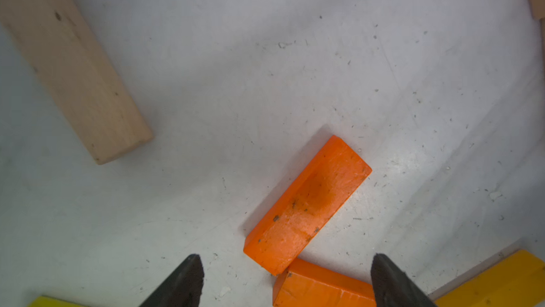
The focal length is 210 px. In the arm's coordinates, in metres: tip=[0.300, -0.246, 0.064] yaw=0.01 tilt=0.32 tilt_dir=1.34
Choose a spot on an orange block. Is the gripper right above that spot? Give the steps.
Orange block: at (325, 301)
Where the gripper would land: (277, 223)
Offset right in the picture ~ 0.032 m
Offset up in the picture ~ -0.053 m
Picture right, in the arm's axes = (cos(yaw), sin(yaw)) = (cos(0.01), sin(0.01)) = (1.000, 0.010)
Picture up, in the arm's axes = (-sin(yaw), cos(yaw)) = (-0.010, 1.000)
Move = offset right * picture right + offset up * picture up = 0.032 * (1.000, 0.010) + (-0.053) * (-0.010, 1.000) = (0.033, -0.053) m
Goal = tip + move = (0.300, -0.246) + (0.033, -0.053) = (0.333, -0.299) m
Length of the move = sqrt(0.033**2 + (-0.053)**2) = 0.062 m
Lined up (within 0.02 m)? 0.062 >= 0.02, so no
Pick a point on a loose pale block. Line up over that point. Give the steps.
Loose pale block: at (69, 66)
Where the gripper would land: (277, 223)
Offset right in the picture ~ -0.106 m
Offset up in the picture ~ 0.085 m
Picture right, in the arm's axes = (cos(yaw), sin(yaw)) = (cos(0.01), sin(0.01)) = (1.000, 0.010)
Picture up, in the arm's axes = (-sin(yaw), cos(yaw)) = (-0.010, 1.000)
Move = offset right * picture right + offset up * picture up = -0.106 * (1.000, 0.010) + 0.085 * (-0.010, 1.000) = (-0.107, 0.084) m
Goal = tip + move = (0.300, -0.246) + (-0.107, 0.084) = (0.193, -0.162) m
Length of the move = sqrt((-0.107)**2 + 0.084**2) = 0.136 m
Already lined up (within 0.02 m)? 0.136 >= 0.02, so no
